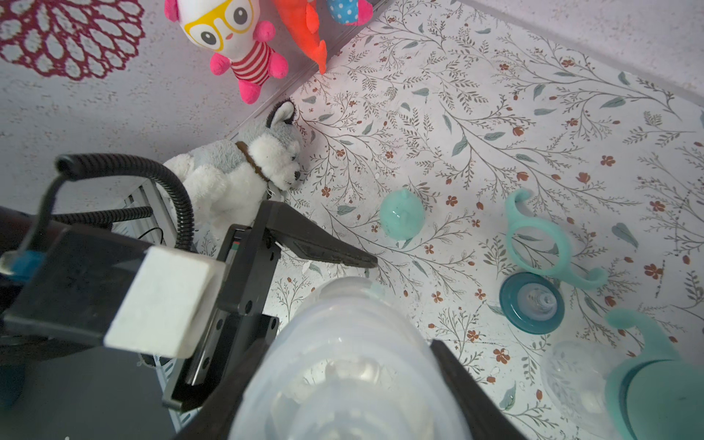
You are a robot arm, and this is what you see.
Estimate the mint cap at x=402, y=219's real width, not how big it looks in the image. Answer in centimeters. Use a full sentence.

The physical width of the mint cap at x=402, y=219 comes out to 6.5 cm.

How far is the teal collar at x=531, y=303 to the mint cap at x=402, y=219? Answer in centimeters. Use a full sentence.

The straight-line distance between the teal collar at x=531, y=303 and the mint cap at x=402, y=219 is 17.4 cm.

